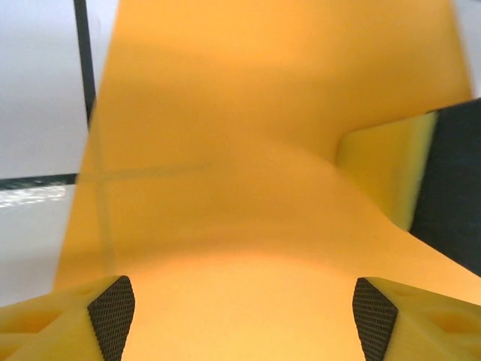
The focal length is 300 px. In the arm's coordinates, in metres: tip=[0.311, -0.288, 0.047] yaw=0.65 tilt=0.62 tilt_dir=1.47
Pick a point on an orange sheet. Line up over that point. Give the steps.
Orange sheet: pixel (213, 198)
Spot straight below the gripper: (202, 258)
Gap right in the image ≈ 0.004 m
Gap up in the image ≈ 0.026 m
Image right, in the arm's axes = (cos(yaw), sin(yaw)) = (cos(0.65), sin(0.65)) = (0.796, 0.605)
Image up, in the arm's axes = (-sin(yaw), cos(yaw)) = (-0.605, 0.796)
Move = gap right × image right + gap up × image up = 0.004 × (0.796, 0.605) + 0.026 × (-0.605, 0.796) = (-0.013, 0.023) m
Target = tip + move = (0.311, -0.288) + (-0.013, 0.023) = (0.298, -0.265) m
Distance to move = √((-0.013)² + 0.023²) = 0.026 m
Already lined up (within 0.02 m)? 0.026 ≥ 0.02, so no
